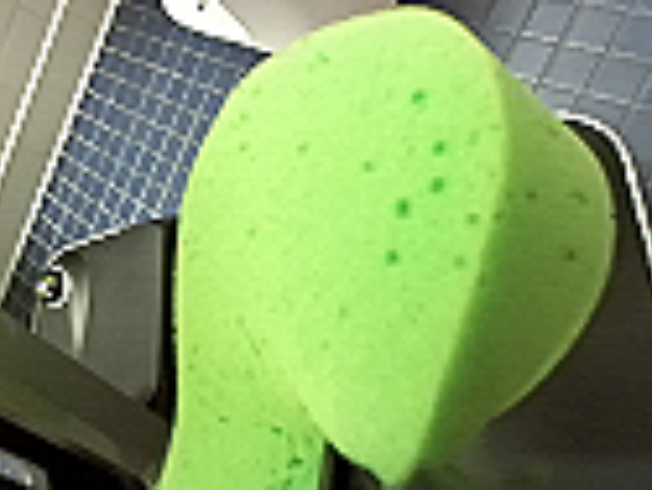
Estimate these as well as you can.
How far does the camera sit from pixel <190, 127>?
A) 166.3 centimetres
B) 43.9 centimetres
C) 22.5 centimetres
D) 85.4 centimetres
D
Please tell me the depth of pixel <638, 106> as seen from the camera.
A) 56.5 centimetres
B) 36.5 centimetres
A
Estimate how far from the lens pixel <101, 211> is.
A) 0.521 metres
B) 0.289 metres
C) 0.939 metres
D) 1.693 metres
C
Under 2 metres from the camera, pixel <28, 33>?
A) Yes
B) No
A
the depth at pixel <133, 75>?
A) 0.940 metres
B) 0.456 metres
A
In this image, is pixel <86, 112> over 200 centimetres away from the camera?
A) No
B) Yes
A
